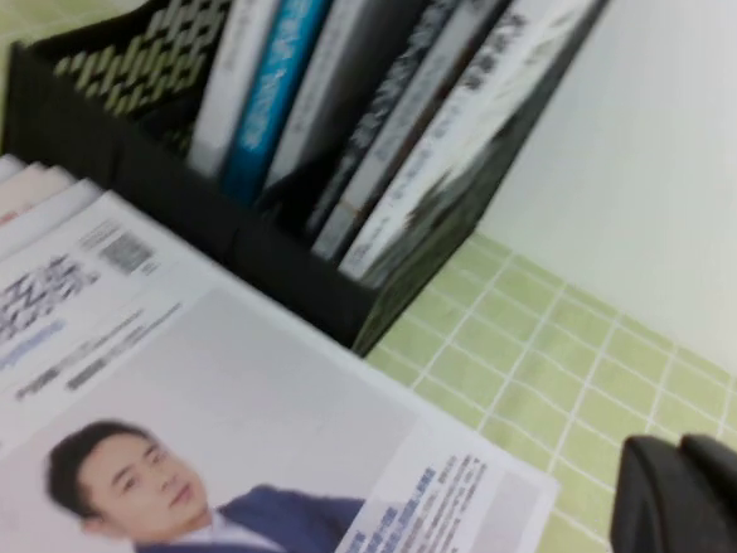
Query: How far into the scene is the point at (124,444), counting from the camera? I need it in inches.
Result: Its depth is about 12.4 in.
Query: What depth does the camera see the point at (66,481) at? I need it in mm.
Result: 297 mm from the camera.
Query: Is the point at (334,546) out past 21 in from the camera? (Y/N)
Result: N.
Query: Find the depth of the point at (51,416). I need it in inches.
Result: Close to 12.4 in.
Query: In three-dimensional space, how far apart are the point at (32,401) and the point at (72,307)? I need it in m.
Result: Looks like 0.053 m.
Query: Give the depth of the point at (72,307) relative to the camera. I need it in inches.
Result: Somewhere near 14.0 in.
